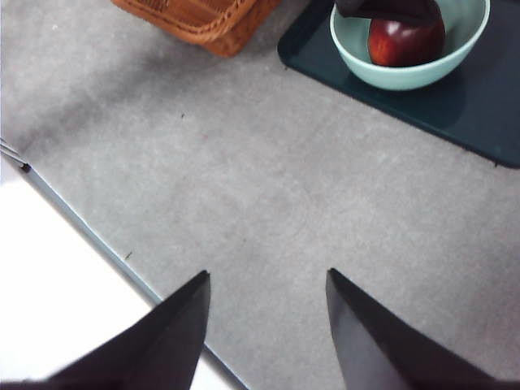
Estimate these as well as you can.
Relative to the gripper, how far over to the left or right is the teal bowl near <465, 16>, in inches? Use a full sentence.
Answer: For the fingers to line up with the teal bowl near <465, 16>, the hand should shift 6.5 in to the right.
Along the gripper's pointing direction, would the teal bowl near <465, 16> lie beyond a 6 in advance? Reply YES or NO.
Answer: YES
